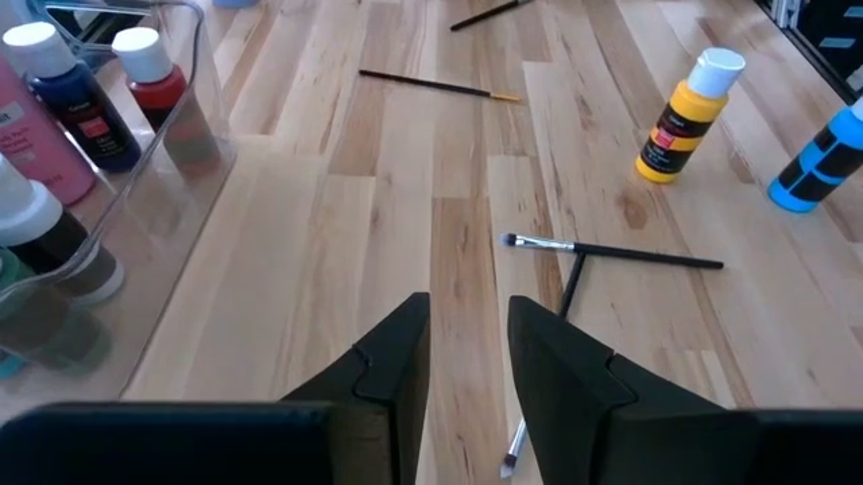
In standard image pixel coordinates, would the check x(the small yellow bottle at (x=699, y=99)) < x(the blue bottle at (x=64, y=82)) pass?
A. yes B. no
B.

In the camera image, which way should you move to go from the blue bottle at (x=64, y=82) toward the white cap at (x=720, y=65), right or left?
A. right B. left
A.

